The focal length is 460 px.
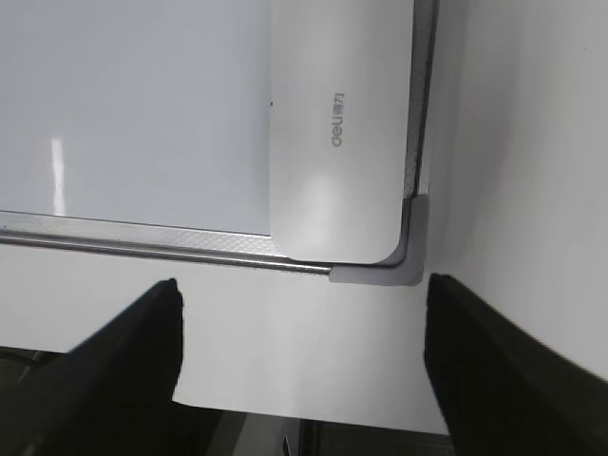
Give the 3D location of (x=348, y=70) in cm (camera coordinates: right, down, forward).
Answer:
(1.9, -6.4, 21.2)

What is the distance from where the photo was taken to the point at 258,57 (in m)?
0.241

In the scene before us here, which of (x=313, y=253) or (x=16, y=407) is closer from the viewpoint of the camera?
(x=16, y=407)

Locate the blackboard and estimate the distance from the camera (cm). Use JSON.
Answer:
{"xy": [134, 105], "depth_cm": 25.1}

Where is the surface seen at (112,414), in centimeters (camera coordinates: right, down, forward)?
(-3.2, 3.4, 7.9)

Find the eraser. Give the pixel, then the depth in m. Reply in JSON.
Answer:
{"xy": [341, 124], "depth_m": 0.215}

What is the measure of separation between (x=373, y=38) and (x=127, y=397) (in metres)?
0.178

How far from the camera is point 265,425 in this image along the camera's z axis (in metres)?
0.286

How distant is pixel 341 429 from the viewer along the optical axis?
28.2 cm

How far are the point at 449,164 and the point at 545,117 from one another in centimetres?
5.2

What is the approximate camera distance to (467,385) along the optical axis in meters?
0.096

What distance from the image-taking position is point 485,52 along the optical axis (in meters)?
0.235

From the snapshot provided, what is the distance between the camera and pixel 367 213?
21.8 centimetres

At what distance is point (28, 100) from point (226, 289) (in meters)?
0.150

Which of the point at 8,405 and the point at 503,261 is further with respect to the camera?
the point at 503,261

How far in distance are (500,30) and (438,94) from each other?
4.2cm

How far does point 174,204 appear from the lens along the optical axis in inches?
10.07

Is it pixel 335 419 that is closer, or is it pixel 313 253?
pixel 313 253

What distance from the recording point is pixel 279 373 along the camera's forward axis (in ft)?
0.890
